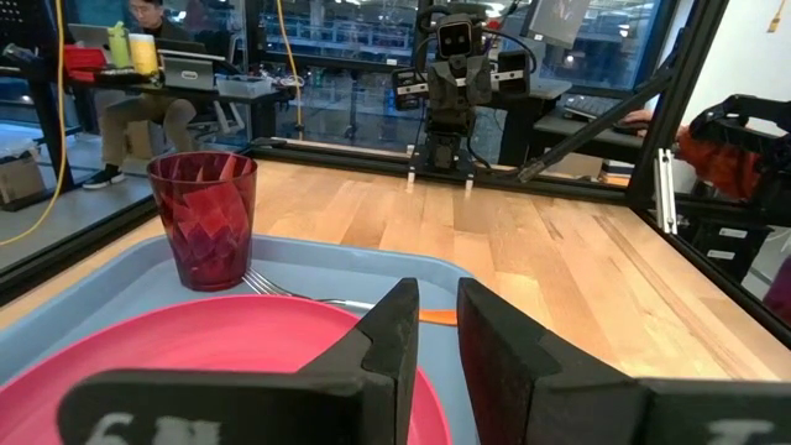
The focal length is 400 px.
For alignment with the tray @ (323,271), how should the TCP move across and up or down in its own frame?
Aligning the claw with the tray @ (323,271) in the end effector's frame takes 4 in to the left and 5 in down.

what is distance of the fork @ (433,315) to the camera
Around 14 in.

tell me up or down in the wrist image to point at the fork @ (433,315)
Down, as the camera sees it.

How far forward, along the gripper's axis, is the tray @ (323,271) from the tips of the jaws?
Around 11 in forward.

